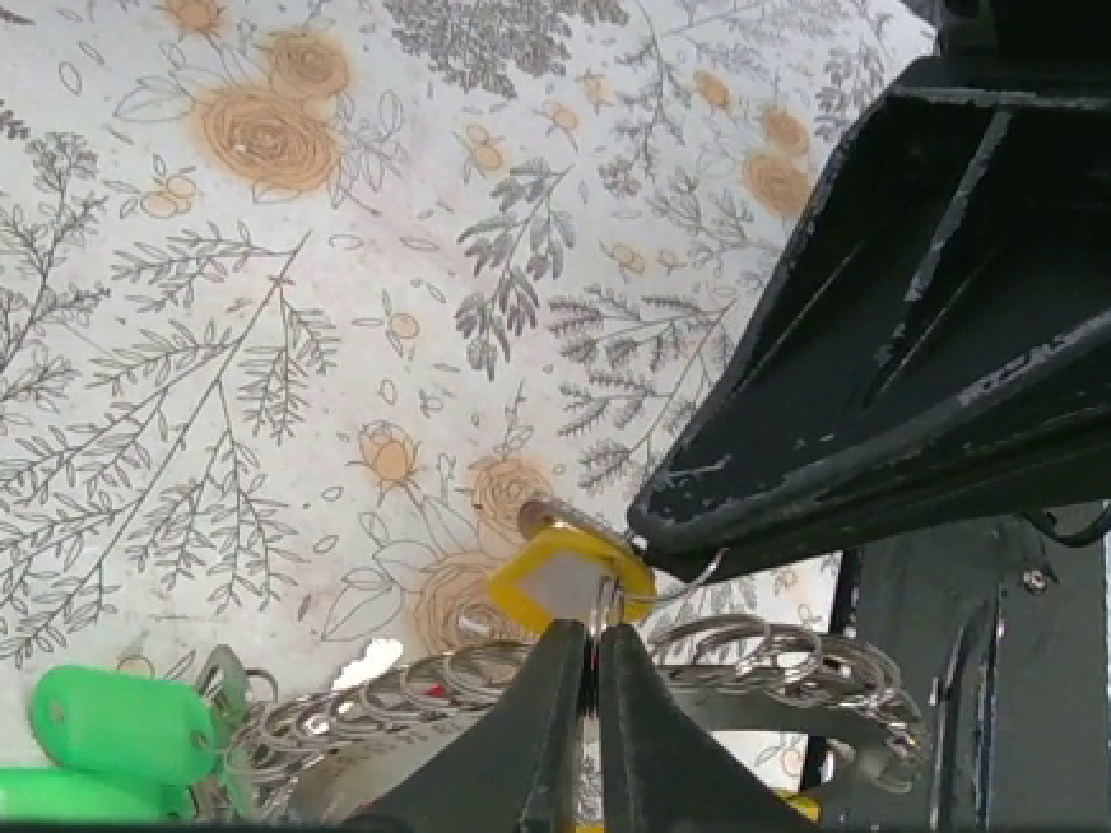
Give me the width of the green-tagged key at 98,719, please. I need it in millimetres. ~21 mm.
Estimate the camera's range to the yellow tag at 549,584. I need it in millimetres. ~161 mm.
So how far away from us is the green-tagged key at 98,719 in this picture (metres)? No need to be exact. ~0.21 m.
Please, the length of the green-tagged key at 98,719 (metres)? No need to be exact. ~0.04 m.
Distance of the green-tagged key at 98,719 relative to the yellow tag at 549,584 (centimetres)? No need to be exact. ~12 cm.
